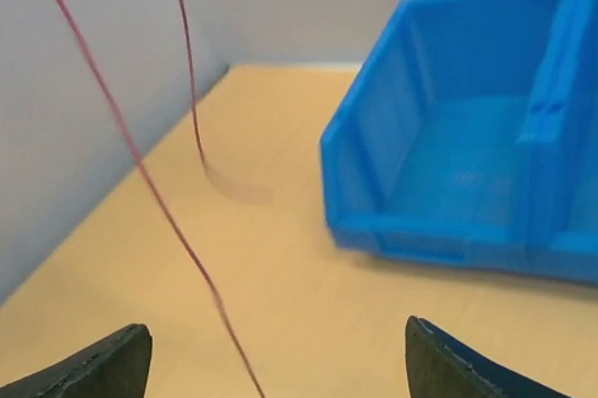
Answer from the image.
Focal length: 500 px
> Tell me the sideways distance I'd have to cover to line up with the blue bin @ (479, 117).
That's 190 mm right.
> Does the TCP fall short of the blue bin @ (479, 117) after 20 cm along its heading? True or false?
true
